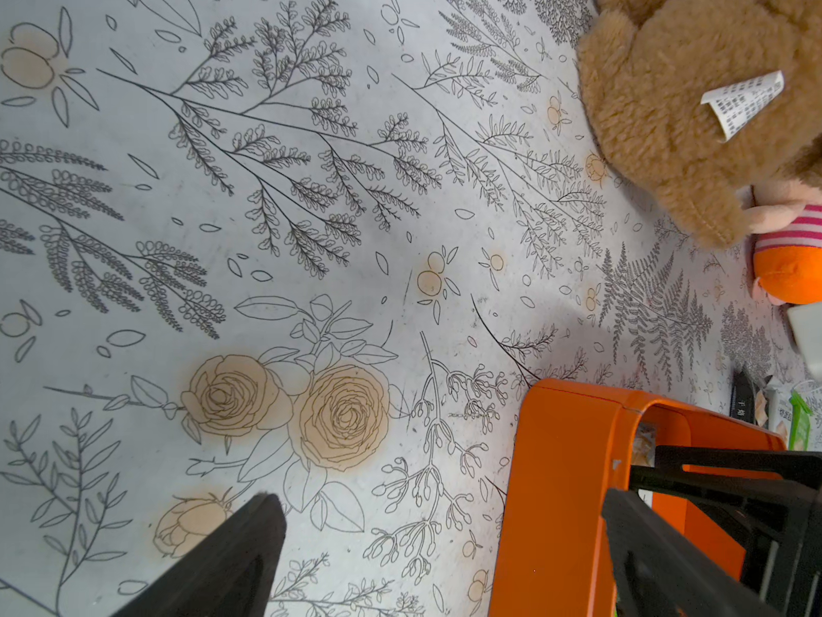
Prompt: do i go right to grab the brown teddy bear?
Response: Yes

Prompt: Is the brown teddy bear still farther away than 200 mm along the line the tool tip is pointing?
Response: No

